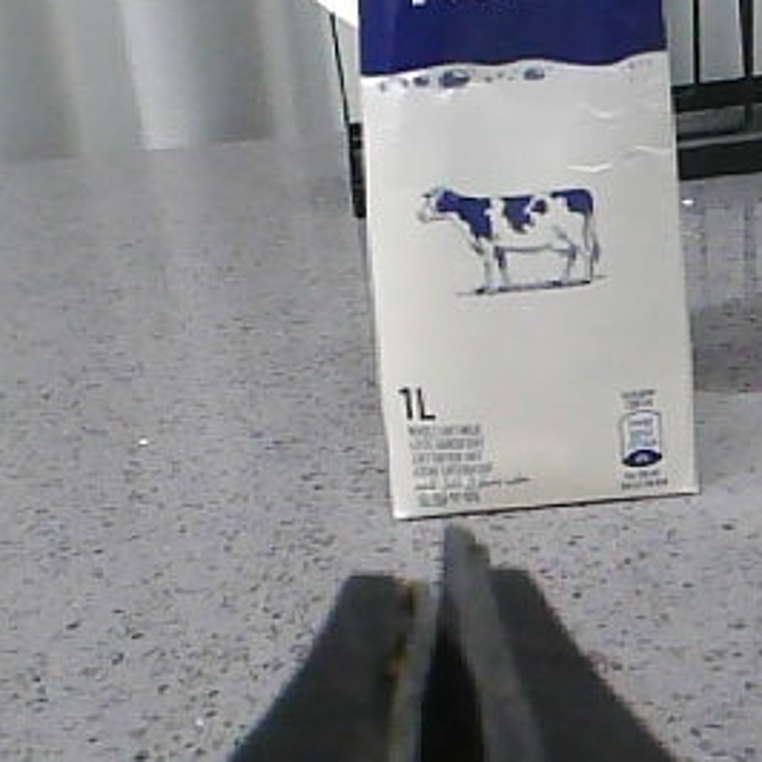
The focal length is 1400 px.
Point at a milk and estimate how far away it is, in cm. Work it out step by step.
Location: (517, 147)
Endpoints: (363, 119), (669, 96)
Apparent size = sqrt((669 - 363)^2 + (119 - 96)^2) = 307 px
True size: about 6.5 cm
Depth = focal length * true size / apparent size = 1400 * 6.5 / 307 = 29.6 cm
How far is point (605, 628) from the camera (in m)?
0.290
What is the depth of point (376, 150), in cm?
30.2
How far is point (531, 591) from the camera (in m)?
0.113
